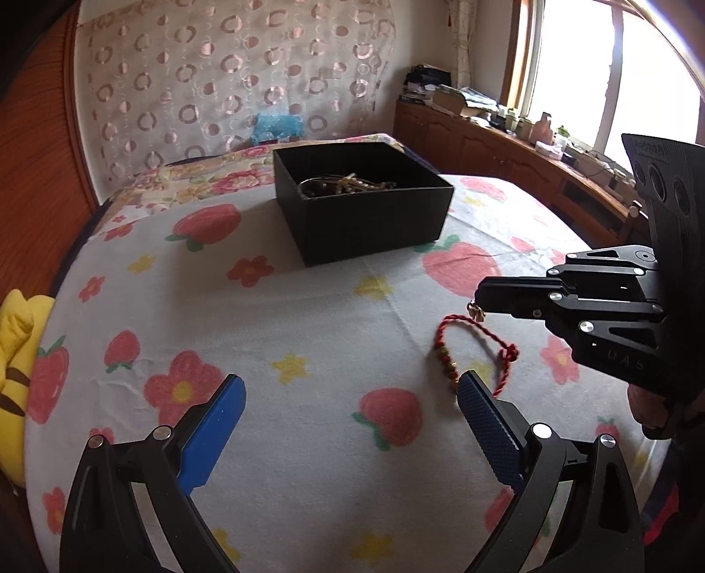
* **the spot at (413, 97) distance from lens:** 166.3 centimetres.
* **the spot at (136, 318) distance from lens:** 15.6 centimetres.
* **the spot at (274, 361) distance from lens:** 14.8 centimetres.
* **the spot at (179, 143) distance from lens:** 140.0 centimetres.
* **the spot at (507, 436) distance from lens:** 6.5 centimetres.
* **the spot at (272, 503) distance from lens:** 9.6 centimetres.
